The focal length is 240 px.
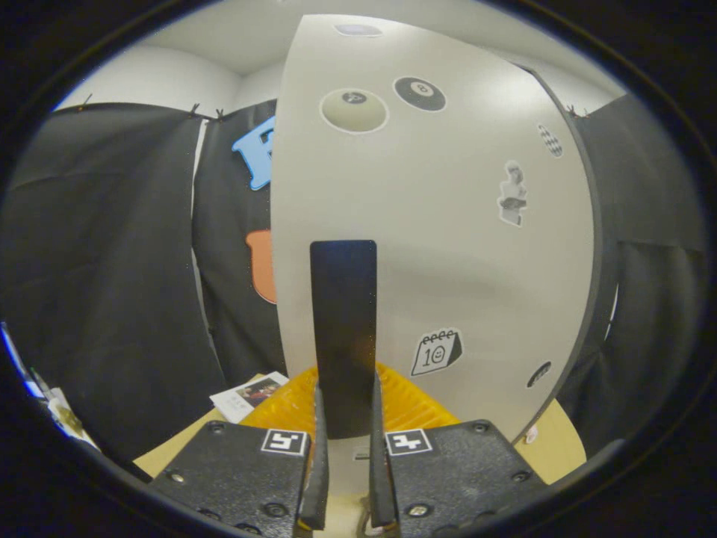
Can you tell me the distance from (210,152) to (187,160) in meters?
0.123

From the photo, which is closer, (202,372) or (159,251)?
(159,251)

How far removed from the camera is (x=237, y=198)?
2.892 feet

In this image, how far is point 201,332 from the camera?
0.917 m

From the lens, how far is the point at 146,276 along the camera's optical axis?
0.702 meters

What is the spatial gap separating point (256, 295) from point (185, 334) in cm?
41.5

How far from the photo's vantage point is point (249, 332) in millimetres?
929

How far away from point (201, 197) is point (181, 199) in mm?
100

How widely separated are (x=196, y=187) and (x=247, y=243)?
443mm

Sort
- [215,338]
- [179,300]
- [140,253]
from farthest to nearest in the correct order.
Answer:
[215,338], [179,300], [140,253]

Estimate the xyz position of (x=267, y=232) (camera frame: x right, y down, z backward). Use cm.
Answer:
(-33.9, -16.2, -86.8)

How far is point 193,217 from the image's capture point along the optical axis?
90.5 cm

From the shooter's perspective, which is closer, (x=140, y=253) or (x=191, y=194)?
(x=140, y=253)

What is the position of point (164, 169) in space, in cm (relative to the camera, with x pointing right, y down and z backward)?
(-81.8, -50.8, -71.4)

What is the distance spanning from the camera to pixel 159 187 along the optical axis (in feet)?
2.338

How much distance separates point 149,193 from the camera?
678 mm

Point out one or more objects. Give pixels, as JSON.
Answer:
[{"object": "flat black upright handle", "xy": [343, 314]}, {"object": "light wooden tabletop", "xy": [560, 449]}, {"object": "white shoe cabinet door", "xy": [444, 246]}, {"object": "small printed card", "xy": [250, 397]}]

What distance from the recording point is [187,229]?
0.867 meters
